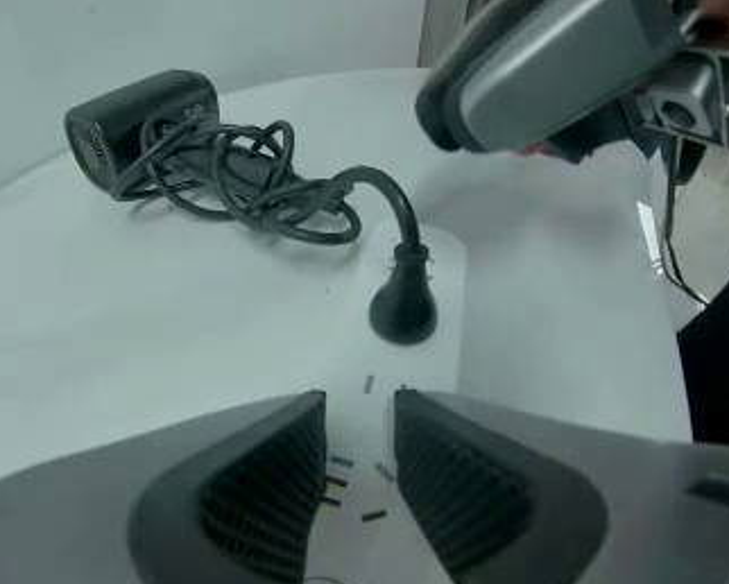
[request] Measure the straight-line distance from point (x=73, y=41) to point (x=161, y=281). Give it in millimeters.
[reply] 269 mm
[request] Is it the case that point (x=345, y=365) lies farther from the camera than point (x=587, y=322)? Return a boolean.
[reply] false
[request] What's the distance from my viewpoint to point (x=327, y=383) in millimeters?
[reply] 158 mm
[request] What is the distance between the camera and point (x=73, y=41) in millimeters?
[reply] 201 mm
